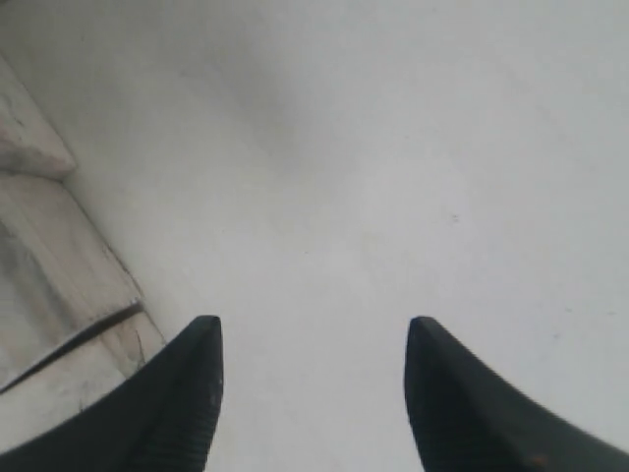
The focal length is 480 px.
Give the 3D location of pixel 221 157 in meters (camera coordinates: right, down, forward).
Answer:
(-0.031, -0.020, 0.165)

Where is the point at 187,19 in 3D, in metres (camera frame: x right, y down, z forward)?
(-0.042, -0.067, 0.164)

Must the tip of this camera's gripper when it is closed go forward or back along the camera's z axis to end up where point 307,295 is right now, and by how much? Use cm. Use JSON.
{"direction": "forward", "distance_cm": 4.5}

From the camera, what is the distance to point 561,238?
0.548ft

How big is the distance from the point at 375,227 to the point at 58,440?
0.382 feet

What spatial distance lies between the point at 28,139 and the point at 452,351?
4.92 inches

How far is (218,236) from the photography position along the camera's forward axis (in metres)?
0.165

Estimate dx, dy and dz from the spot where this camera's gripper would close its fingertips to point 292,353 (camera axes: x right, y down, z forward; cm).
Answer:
(-0.6, 1.5, 4.5)

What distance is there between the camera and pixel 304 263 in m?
0.165

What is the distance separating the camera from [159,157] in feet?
0.539

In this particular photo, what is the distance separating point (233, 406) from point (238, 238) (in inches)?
2.24

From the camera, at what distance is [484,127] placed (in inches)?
6.54

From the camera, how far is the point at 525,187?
0.167 meters

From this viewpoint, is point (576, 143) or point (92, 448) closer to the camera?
point (92, 448)

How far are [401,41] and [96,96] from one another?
0.104 m

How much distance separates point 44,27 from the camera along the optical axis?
16.4 centimetres

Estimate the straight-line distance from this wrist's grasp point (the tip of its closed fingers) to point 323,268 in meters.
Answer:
0.048

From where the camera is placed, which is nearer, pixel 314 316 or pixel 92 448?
pixel 92 448

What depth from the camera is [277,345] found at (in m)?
0.165

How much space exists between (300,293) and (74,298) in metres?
0.071

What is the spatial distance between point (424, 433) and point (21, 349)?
93 mm

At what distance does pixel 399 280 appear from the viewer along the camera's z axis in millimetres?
166

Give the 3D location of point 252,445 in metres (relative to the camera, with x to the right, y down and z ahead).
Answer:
(-0.021, 0.078, 0.165)

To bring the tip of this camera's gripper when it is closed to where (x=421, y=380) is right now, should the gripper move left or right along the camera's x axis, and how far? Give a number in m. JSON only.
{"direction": "right", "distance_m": 0.024}
